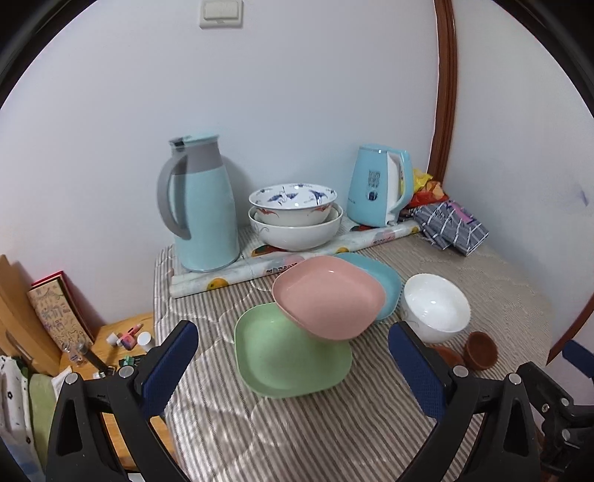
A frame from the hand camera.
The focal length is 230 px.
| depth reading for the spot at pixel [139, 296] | 49.2 cm |
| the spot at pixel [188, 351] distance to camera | 9.2 cm |
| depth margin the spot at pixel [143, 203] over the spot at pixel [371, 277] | 7.5 cm |
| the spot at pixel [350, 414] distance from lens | 21.7 cm |
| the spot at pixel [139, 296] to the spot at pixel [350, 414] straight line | 55.1 cm |
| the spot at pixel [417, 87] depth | 52.2 cm |
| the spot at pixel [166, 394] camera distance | 6.7 cm |
